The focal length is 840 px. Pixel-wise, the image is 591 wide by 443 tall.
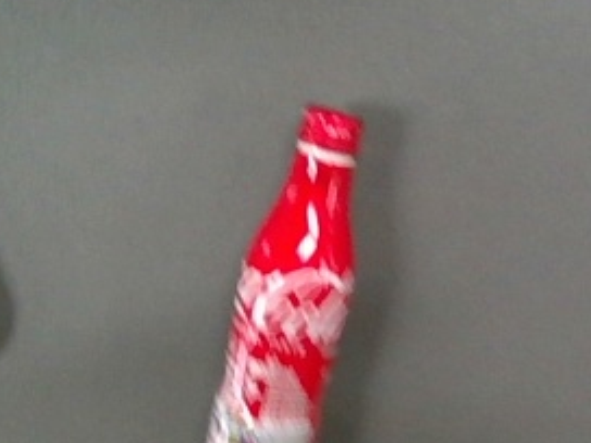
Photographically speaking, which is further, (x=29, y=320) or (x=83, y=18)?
(x=29, y=320)

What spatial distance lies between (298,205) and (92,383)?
0.545 ft

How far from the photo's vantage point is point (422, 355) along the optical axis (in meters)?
0.43

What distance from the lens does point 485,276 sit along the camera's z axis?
0.42 m

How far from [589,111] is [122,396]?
0.28 m

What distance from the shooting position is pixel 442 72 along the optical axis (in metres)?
0.41

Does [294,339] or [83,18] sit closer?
[294,339]

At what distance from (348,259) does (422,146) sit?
0.07 metres

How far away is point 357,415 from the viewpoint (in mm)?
445

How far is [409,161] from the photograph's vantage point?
0.42 metres

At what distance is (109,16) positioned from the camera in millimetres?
431

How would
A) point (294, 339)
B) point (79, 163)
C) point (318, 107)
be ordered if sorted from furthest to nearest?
1. point (79, 163)
2. point (318, 107)
3. point (294, 339)

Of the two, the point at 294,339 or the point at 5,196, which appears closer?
the point at 294,339

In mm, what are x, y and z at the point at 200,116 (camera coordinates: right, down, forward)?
(-44, -50, 432)

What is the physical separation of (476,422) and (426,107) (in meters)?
0.17

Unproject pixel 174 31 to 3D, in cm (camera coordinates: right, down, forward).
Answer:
(-5.4, -8.9, 42.7)

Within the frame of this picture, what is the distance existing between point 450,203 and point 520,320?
7.1cm

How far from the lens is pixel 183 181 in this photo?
0.44 m

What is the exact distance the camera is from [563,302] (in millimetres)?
413

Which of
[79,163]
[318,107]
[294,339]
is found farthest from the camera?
[79,163]

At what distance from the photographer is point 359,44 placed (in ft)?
1.35

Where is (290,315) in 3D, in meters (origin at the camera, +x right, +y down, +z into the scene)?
(-0.002, 0.043, 0.386)

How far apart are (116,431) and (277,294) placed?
0.15m
